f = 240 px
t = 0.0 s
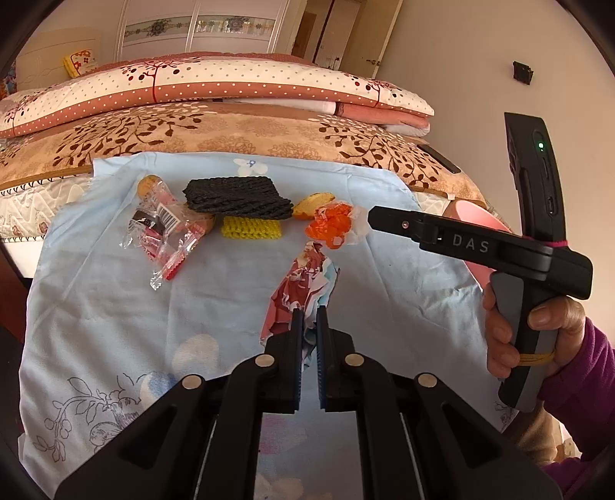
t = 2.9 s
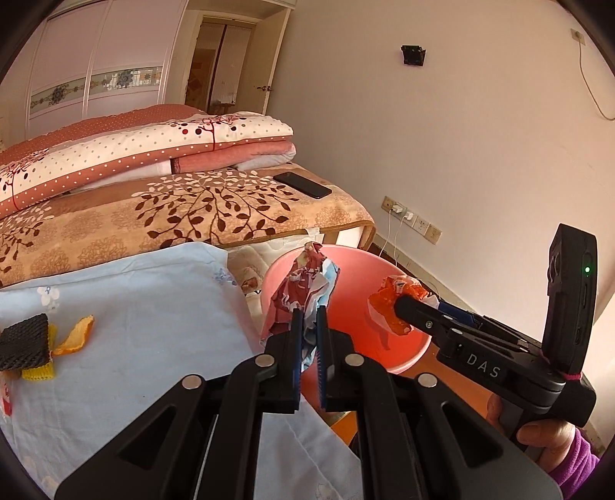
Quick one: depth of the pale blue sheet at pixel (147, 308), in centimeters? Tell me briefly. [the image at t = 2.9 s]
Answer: Depth: 23cm.
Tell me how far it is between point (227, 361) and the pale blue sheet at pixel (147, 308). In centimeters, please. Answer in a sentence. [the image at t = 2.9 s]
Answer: I'd say 12cm.
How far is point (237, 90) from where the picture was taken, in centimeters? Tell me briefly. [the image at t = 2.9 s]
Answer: 268cm or so.
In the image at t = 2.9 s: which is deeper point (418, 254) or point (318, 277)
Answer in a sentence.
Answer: Point (418, 254) is the more distant one.
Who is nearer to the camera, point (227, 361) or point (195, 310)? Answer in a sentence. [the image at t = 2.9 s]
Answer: Point (227, 361) is closest.
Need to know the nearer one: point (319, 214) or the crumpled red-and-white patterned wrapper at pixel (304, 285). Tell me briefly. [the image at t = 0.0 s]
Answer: The crumpled red-and-white patterned wrapper at pixel (304, 285), it seems.
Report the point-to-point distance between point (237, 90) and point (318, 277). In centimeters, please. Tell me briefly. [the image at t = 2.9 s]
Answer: 360cm or so.
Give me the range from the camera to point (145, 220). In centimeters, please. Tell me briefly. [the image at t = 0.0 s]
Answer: Maybe 16cm.
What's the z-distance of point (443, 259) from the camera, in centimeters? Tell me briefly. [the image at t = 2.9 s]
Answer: Maybe 116cm.
